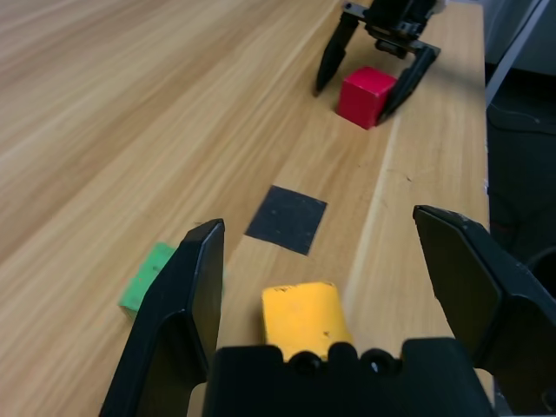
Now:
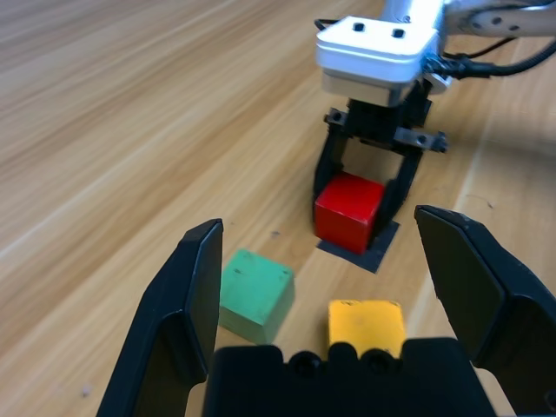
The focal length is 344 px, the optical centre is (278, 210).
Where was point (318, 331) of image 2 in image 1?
[252, 322]
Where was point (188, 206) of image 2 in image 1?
[93, 200]
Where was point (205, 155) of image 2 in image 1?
[110, 142]
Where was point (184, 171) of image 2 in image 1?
[86, 161]
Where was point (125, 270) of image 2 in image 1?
[14, 283]
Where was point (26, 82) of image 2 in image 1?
out of view
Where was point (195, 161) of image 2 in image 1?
[98, 148]
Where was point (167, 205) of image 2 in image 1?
[66, 201]
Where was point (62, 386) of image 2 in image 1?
out of view
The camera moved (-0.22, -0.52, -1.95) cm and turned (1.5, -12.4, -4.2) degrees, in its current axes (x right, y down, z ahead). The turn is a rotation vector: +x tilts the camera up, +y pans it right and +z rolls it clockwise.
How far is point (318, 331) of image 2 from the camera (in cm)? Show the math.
In image 1: (252, 322)
Lens distortion: small
With the camera's turn undone = (252, 322) rotated by (-1.5, 12.4, 4.2) degrees = (318, 333)
Parallax in y = 333 - 331 = 2 px, too small to triangulate
Estimated depth: about 22.6 cm
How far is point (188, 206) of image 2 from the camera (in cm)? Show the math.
In image 1: (93, 200)
Lens distortion: small
With the camera's turn undone = (93, 200) rotated by (-1.5, 12.4, 4.2) degrees = (181, 200)
Parallax in x = 181 - 188 = -7 px, too small to triangulate
Estimated depth: about 31.2 cm
